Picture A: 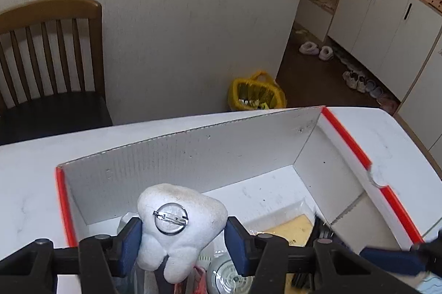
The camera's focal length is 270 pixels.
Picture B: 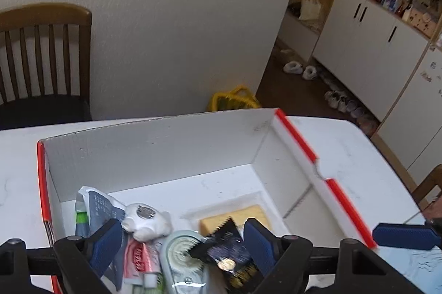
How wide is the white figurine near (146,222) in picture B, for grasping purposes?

Just about 0.050 metres.

